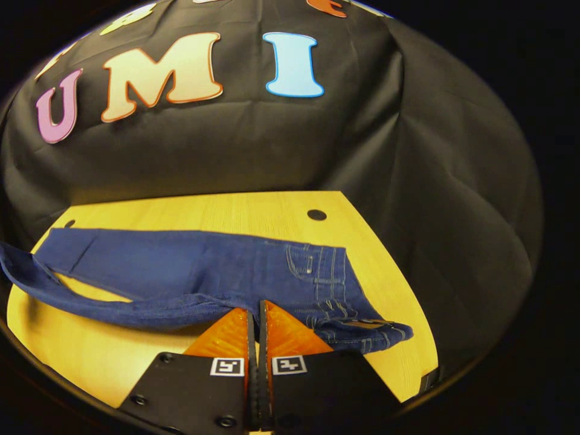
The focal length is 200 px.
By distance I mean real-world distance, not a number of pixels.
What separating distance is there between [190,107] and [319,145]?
16.48 inches

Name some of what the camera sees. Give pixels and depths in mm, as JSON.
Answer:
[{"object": "table", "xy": [207, 211], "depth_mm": 520}, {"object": "jeans", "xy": [183, 266], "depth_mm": 326}]

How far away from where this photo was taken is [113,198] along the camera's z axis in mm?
468

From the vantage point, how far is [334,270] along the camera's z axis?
0.374m

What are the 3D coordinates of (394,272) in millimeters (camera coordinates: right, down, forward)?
(245, 138, 385)

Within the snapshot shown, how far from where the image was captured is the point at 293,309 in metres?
0.282

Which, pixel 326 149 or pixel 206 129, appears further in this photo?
pixel 326 149

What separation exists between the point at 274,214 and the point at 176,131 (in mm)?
400

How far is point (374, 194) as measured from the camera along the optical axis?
79.7 centimetres

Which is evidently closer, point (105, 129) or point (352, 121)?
point (105, 129)

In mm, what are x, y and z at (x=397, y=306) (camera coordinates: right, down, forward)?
(221, 192, 303)

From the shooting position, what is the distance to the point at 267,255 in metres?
0.391

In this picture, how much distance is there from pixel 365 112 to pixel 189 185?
26.36 inches

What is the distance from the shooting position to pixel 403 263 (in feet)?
2.581

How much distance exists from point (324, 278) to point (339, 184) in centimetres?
47.3

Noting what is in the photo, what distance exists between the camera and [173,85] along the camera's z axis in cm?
33.4

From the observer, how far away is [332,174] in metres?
0.680

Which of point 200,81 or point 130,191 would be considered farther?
point 130,191
